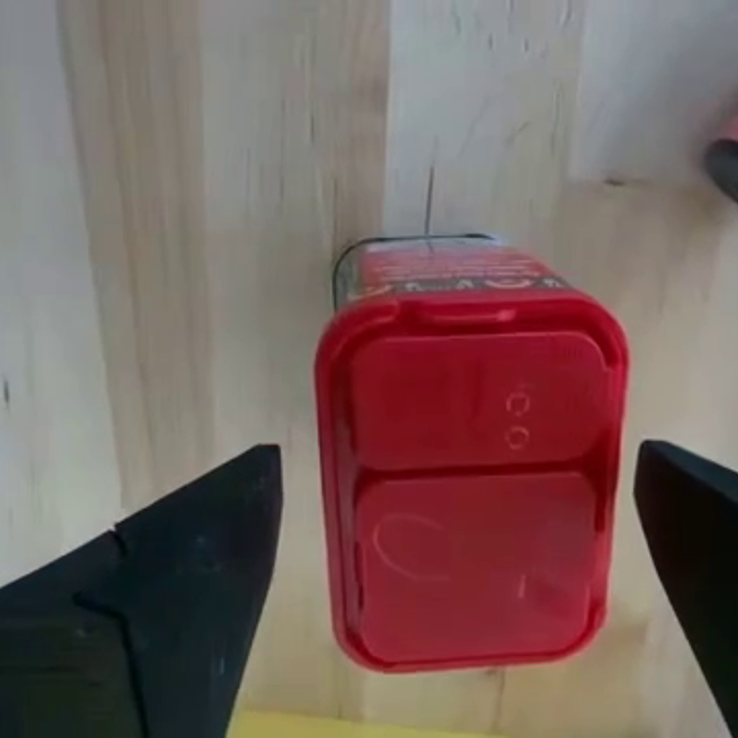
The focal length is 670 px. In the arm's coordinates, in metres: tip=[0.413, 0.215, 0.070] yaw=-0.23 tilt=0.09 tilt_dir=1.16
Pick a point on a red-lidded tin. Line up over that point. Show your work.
Red-lidded tin: pixel (466, 493)
Going straight down, the gripper lands at: (476, 475)
Offset right in the image ~ -0.003 m
Offset up in the image ~ 0.001 m
Image right, in the arm's axes = (cos(yaw), sin(yaw)) = (cos(-0.23), sin(-0.23)) = (0.974, -0.228)
Image up, in the arm's axes = (-sin(yaw), cos(yaw)) = (0.228, 0.974)
Move = offset right * image right + offset up * image up = -0.003 * (0.974, -0.228) + 0.001 * (0.228, 0.974) = (-0.003, 0.002) m
Goal = tip + move = (0.413, 0.215) + (-0.003, 0.002) = (0.410, 0.217) m
Length of the move = sqrt((-0.003)**2 + 0.002**2) = 0.004 m
Lined up already (within 0.02 m)? 0.004 < 0.02, so yes
